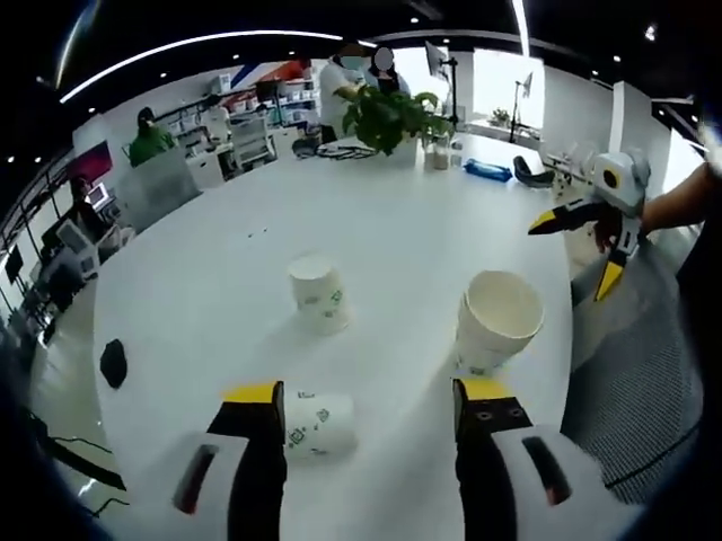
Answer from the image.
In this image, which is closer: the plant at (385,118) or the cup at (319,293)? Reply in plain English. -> In the comparison between the plant at (385,118) and the cup at (319,293), the closer to the camera is the cup.
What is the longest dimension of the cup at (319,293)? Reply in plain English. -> Judging from the image, the cup at (319,293) is about 9.9 cm long.
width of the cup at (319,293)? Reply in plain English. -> To grasp the cup at (319,293), the gripper must open about 5.4 cm.
